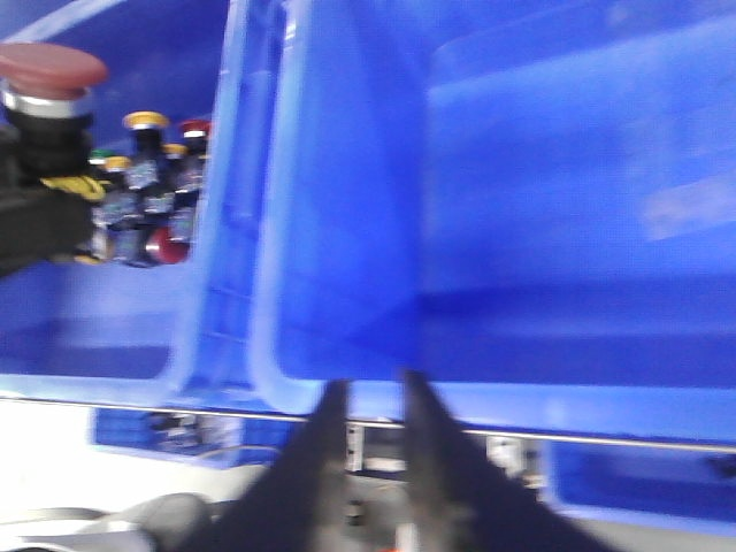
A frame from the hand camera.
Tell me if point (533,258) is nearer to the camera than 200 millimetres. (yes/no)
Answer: No
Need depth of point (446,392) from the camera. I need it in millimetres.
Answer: I'd estimate 229 millimetres.
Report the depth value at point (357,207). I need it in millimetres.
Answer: Maybe 355 millimetres.
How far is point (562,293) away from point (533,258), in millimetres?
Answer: Looks like 32 millimetres.
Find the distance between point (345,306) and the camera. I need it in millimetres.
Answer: Roughly 335 millimetres from the viewpoint.
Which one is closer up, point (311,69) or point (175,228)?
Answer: Point (311,69) is closer.
